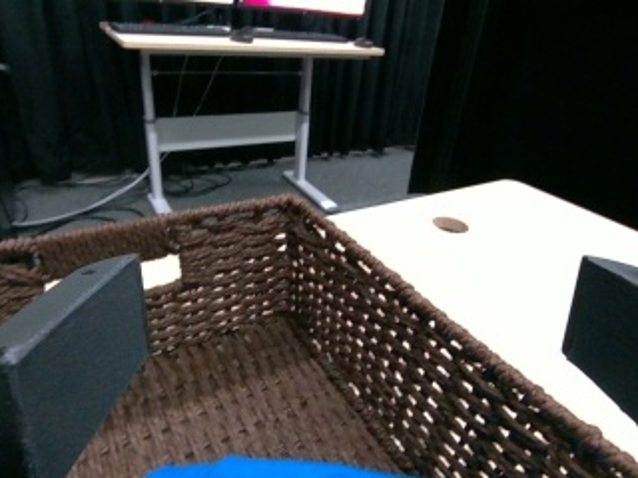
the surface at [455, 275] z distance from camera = 47.4 centimeters
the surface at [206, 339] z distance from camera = 33.5 centimeters
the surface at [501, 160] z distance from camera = 179.2 centimeters
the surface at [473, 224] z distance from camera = 59.5 centimeters
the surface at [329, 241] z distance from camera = 28.8 centimeters
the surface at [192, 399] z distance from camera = 29.3 centimeters
